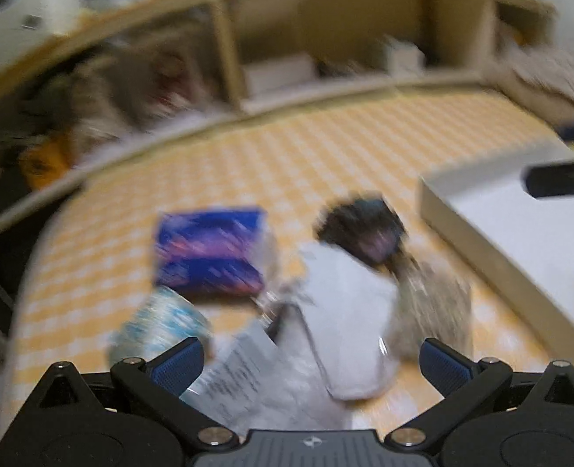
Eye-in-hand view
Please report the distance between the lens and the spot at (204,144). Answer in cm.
57.7 centimeters
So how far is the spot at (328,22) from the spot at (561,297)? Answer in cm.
83.5 centimeters
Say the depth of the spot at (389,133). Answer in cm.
52.9 centimeters
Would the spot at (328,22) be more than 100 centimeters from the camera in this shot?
no
